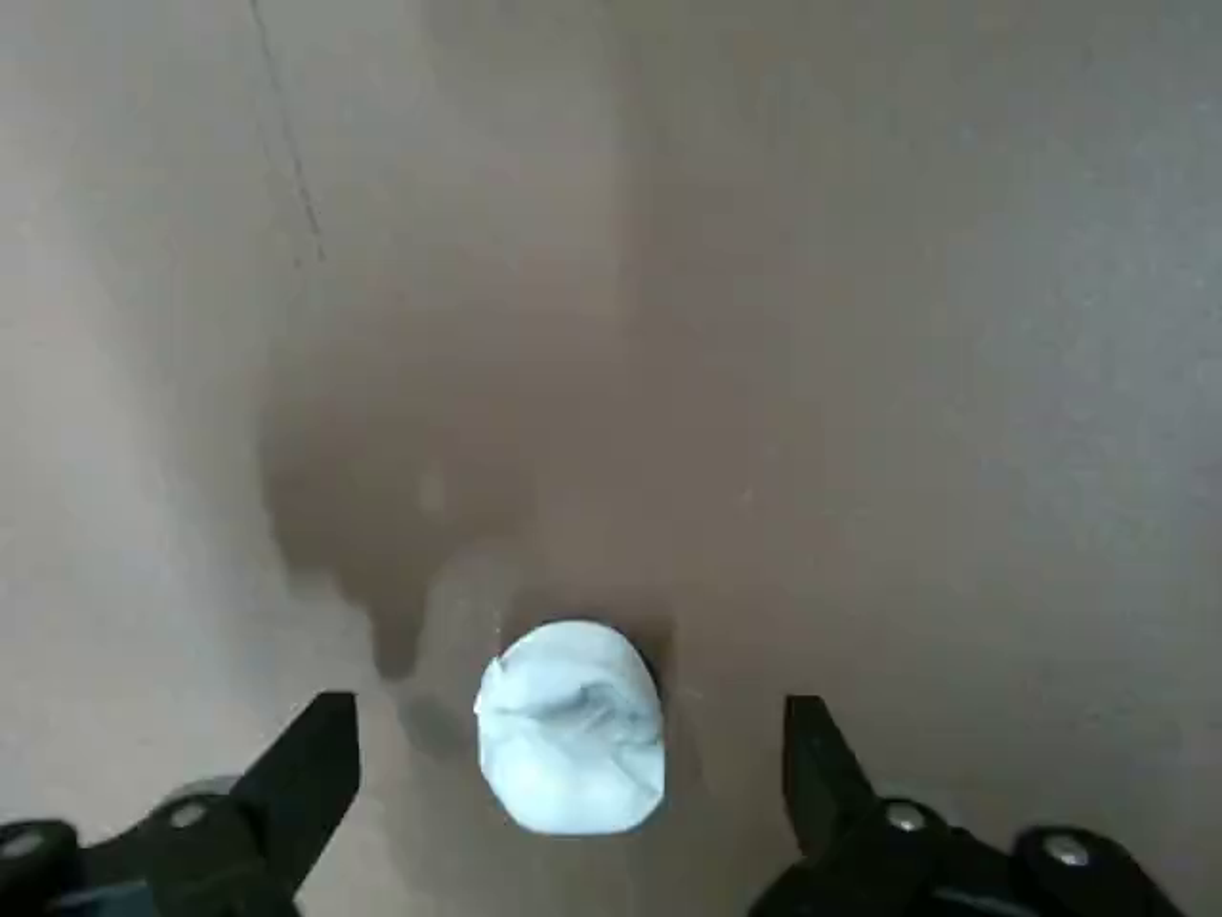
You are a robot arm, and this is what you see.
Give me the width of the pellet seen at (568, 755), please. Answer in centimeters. 3.8 cm.
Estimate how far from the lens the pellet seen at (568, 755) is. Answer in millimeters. 148 mm.
